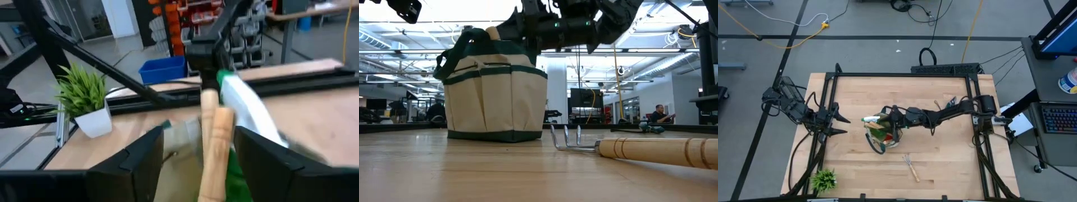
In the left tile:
Query: is the potted plant at [87, 98] further away than 100 millimeters from cam
Result: Yes.
Query: How far into the scene is pixel [144, 165], counting from the camera? A rough figure will do.
Result: 70 millimeters.
Query: Pixel [52, 41] is how far from the camera? A rough figure will do.
Result: 398 millimeters.
Query: I want to know how far pixel [304, 38] is from the camera. A rough figure will do.
Result: 3388 millimeters.
Query: Find the depth of pixel [124, 141]. A rough figure will do.
Result: 397 millimeters.
